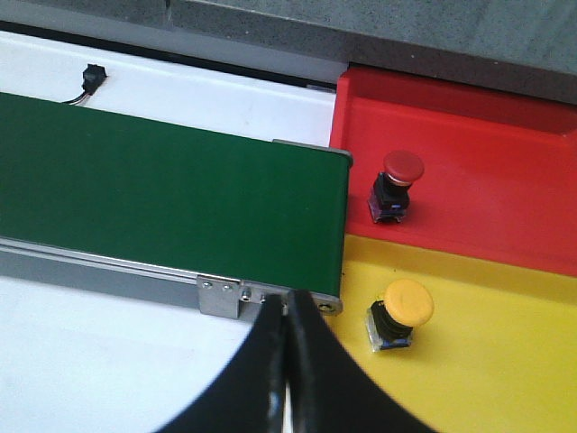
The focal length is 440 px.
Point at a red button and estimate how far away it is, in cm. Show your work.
Location: (403, 164)
Endpoints: (384, 166), (423, 166)
Apparent size = 423 - 384 = 39 px
Real size: about 3.6 cm
Depth = focal length * real size / apparent size = 440 * 3.6 / 39 = 40.6 cm
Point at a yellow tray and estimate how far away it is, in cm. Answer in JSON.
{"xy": [489, 365], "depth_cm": 38.7}
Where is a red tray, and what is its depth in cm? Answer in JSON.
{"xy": [493, 198], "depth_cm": 49.9}
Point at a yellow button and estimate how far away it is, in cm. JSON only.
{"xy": [407, 299], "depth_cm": 33.5}
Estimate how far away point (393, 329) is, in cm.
35.2
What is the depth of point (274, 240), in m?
0.361
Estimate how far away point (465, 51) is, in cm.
50.0
